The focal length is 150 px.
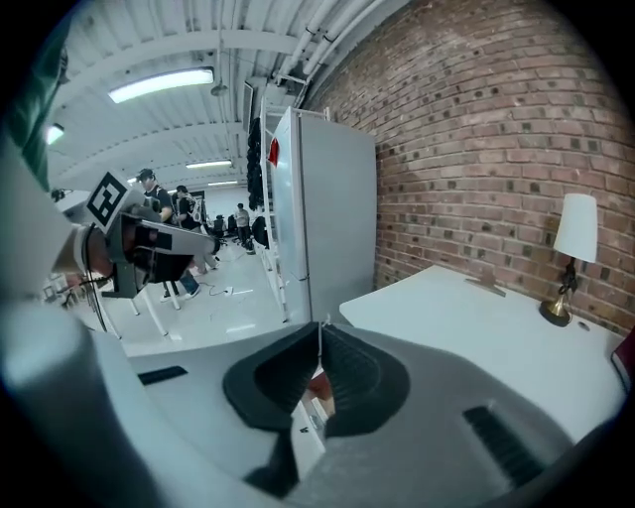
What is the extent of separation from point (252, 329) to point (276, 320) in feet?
0.815

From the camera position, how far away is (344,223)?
0.810m

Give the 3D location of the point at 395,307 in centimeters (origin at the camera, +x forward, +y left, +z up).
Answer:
(40.9, -22.9, -17.2)

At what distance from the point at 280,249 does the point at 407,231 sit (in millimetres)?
849

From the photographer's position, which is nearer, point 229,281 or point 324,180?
point 324,180

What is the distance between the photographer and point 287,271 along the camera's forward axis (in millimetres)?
975

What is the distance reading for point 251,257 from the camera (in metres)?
3.516

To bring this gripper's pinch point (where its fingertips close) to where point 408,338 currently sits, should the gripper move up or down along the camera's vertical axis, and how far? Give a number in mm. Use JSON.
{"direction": "down", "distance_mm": 152}

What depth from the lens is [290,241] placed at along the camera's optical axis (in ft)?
2.587

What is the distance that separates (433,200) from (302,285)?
31.63 inches

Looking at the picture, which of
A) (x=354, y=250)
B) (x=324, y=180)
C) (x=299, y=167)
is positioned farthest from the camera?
(x=354, y=250)

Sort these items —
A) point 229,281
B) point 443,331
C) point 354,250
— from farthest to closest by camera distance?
1. point 229,281
2. point 354,250
3. point 443,331

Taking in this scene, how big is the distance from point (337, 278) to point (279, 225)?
1.677 feet

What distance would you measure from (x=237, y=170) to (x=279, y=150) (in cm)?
491.2

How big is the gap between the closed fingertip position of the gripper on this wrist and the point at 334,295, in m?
0.821

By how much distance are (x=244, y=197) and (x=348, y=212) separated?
18.049 ft

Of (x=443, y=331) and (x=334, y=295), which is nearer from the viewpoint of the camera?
(x=443, y=331)

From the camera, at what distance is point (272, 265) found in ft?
4.101

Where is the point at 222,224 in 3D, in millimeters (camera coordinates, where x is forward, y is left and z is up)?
(4894, 3577, 948)

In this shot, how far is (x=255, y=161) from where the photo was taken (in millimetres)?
1381

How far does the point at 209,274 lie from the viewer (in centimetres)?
254.7

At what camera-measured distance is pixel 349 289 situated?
0.940 meters

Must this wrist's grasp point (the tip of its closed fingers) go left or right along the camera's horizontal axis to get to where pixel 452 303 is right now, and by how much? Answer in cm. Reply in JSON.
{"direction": "right", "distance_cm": 44.0}

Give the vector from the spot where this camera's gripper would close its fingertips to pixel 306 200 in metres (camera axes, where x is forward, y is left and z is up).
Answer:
(0.573, 0.058, 0.286)

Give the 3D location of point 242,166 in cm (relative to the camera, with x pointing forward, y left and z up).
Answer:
(400.3, 241.6, 263.9)

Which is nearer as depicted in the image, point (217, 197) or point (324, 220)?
point (324, 220)

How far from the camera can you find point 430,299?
0.419 meters
